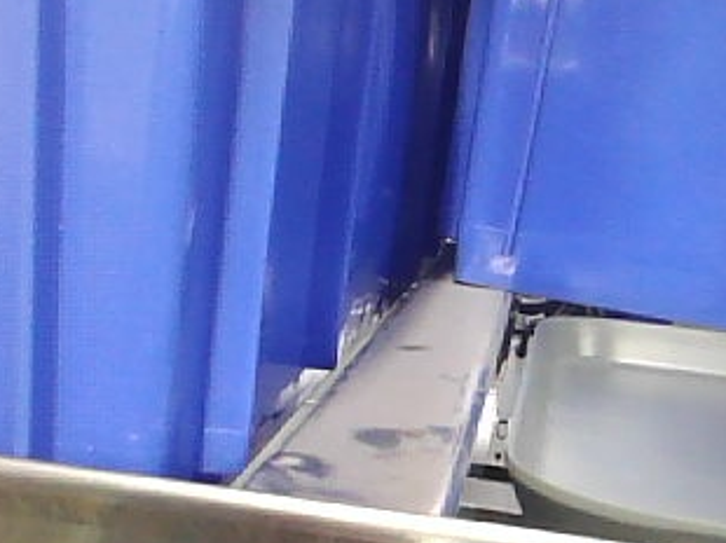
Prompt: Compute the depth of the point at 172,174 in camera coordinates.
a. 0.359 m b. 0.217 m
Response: b. 0.217 m

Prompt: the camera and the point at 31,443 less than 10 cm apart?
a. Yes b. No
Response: b. No

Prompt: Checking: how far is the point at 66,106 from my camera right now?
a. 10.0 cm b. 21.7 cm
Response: b. 21.7 cm

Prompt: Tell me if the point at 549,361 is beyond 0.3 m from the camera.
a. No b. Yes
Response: b. Yes

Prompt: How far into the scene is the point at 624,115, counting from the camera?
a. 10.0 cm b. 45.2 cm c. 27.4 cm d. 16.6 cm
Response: b. 45.2 cm

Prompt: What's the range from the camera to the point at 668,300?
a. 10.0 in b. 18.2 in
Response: b. 18.2 in

